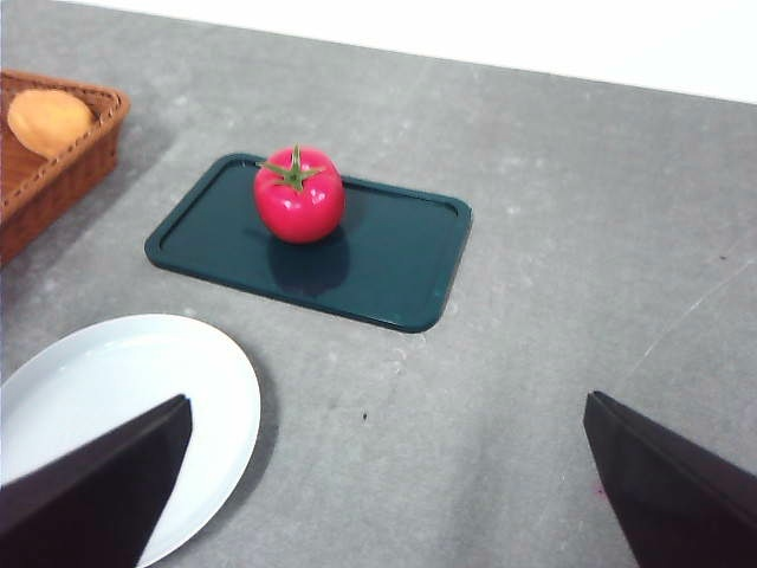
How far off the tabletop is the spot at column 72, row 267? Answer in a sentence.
Measured up from the tabletop, the spot at column 72, row 267 is at 0.000 meters.
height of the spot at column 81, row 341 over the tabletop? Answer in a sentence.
The spot at column 81, row 341 is 0.018 meters above the tabletop.
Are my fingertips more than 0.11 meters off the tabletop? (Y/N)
Y
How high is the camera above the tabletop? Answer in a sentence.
The lens's height over the tabletop is 0.341 meters.
